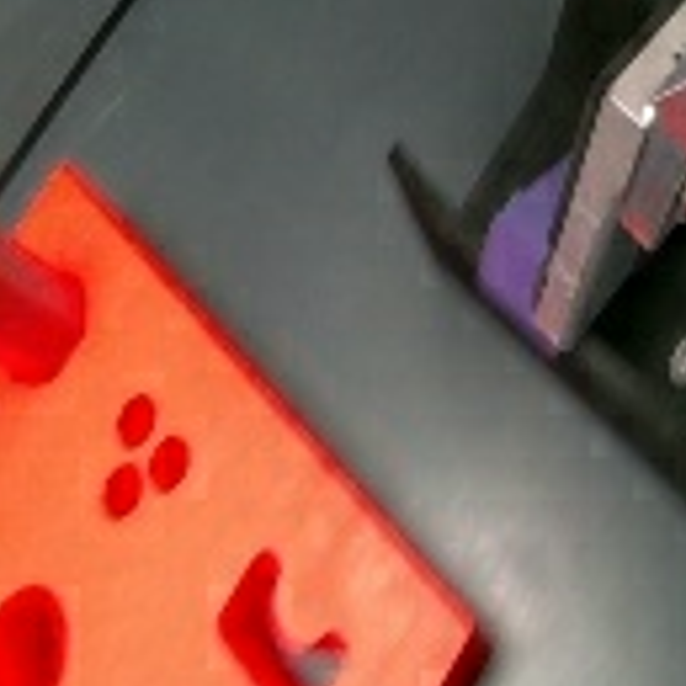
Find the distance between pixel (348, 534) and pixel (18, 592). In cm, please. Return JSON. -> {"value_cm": 13.3}
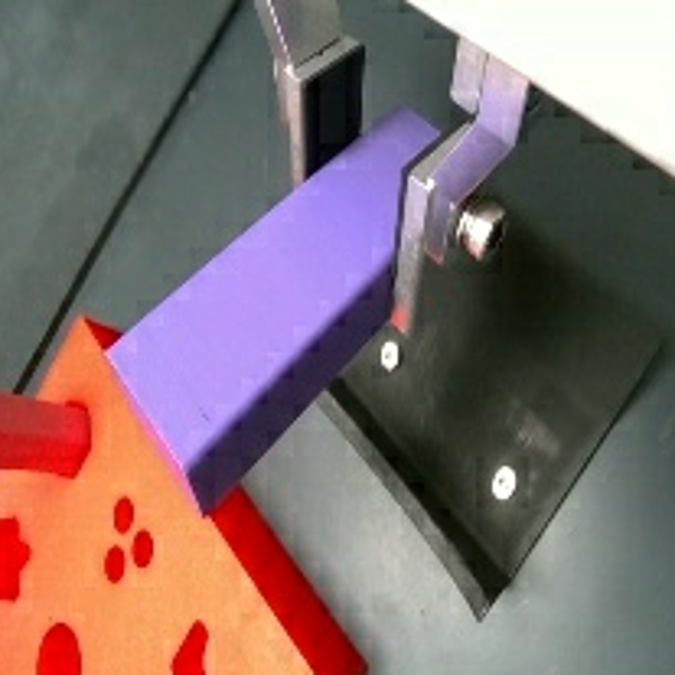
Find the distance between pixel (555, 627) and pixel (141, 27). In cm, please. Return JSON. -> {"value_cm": 37.9}
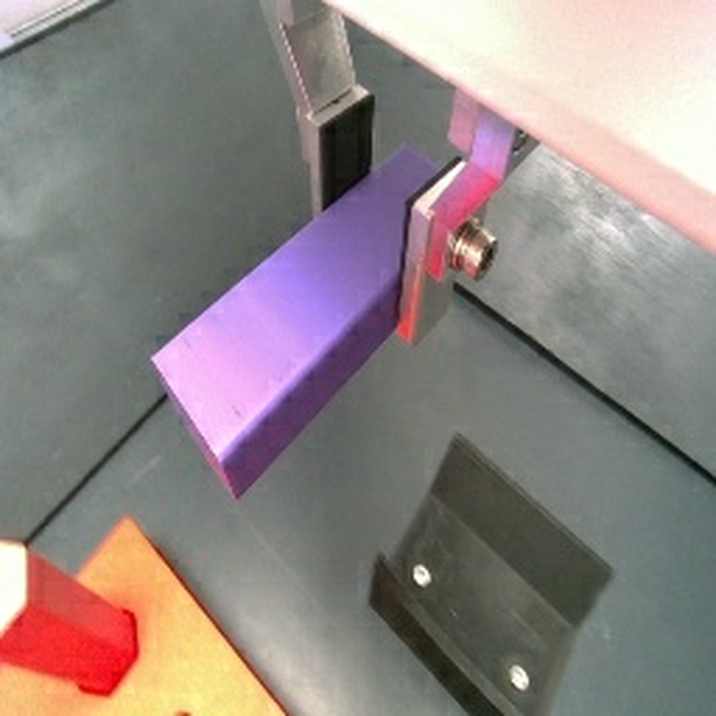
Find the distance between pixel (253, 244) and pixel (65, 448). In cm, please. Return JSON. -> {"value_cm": 19.7}
